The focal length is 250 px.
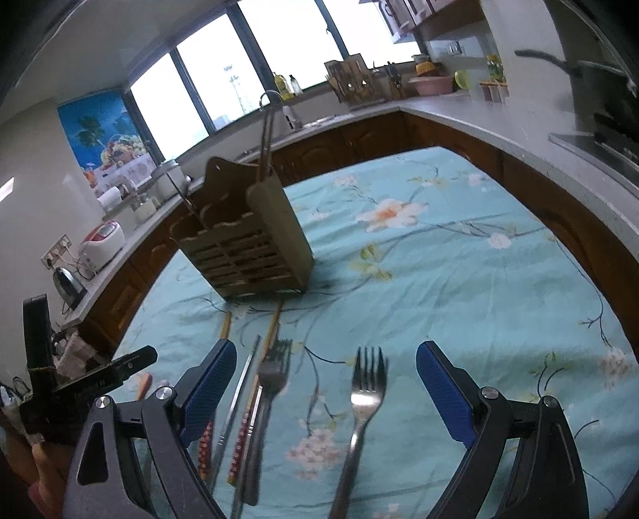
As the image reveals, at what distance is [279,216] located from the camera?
269 millimetres

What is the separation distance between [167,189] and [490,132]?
2.104 metres

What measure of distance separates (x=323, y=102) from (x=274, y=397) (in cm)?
192.5

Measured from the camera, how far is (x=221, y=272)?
0.310m

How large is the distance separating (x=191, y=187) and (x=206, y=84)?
3.465 ft

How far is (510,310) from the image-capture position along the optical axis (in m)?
0.175

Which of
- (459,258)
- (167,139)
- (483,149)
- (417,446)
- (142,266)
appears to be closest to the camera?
(417,446)

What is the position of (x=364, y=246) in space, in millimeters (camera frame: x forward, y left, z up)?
(323, -53, 35)

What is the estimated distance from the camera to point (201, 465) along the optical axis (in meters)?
0.160

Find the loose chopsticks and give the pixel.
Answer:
(244,423)

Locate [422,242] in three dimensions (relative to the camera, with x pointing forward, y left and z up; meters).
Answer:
(0.287, -0.122, 0.039)

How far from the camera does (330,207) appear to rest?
0.446 meters

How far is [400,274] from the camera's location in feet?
0.863

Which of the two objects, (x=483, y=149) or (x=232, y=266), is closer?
(x=232, y=266)

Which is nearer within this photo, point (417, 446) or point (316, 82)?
point (417, 446)

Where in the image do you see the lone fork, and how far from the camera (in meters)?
[366,403], 0.173 meters

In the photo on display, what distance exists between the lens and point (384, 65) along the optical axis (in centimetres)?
121.4

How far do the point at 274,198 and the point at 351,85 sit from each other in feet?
5.182

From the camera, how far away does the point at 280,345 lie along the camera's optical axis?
25.1 centimetres
